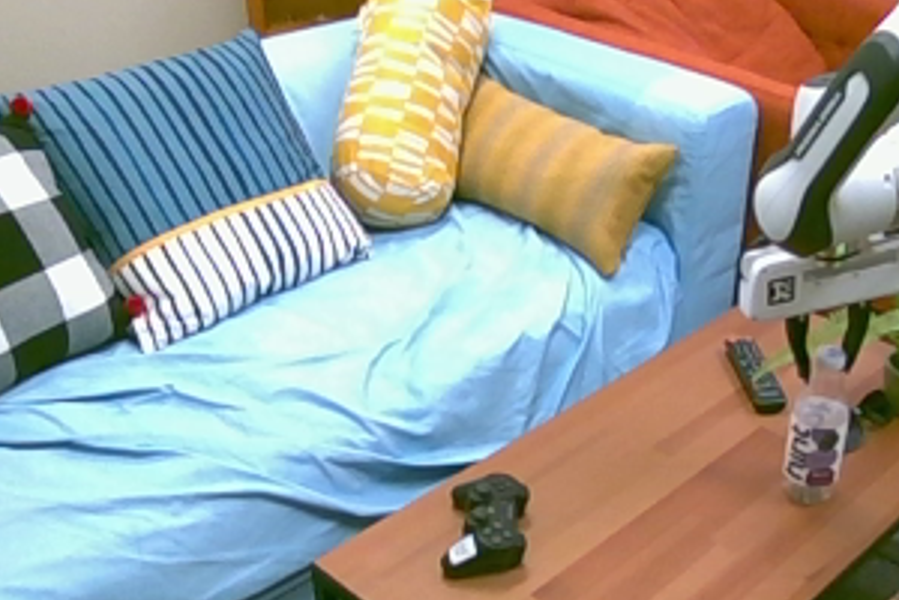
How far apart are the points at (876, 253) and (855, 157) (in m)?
0.285
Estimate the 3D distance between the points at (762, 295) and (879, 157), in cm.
21.7
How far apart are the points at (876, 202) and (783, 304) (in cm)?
20.7
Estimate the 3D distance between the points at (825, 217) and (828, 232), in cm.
1.8
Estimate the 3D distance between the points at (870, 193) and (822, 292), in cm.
20.6
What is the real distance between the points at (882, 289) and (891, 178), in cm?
22.6
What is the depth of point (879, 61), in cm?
93.3
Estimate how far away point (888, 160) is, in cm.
108.7
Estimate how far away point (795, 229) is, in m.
1.079
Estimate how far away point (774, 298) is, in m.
1.266
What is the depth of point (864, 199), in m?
1.081
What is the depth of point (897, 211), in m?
1.100
